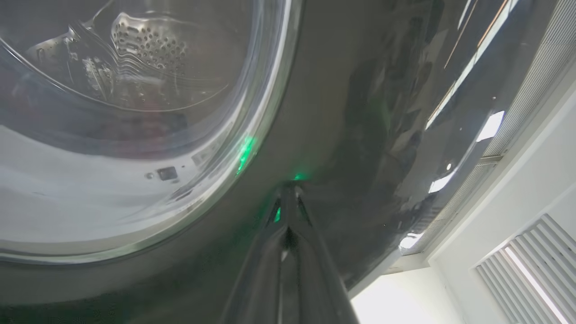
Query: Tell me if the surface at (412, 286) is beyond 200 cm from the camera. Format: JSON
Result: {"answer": true}
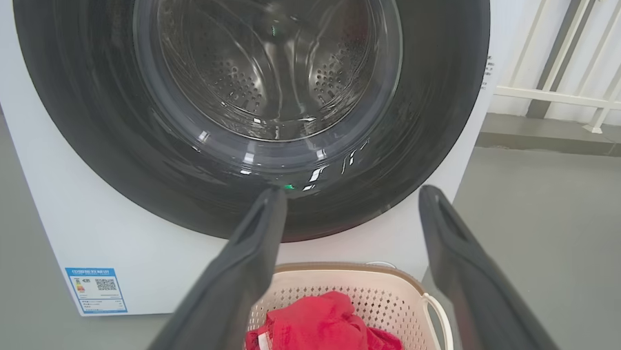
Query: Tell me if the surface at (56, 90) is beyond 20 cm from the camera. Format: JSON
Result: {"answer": true}
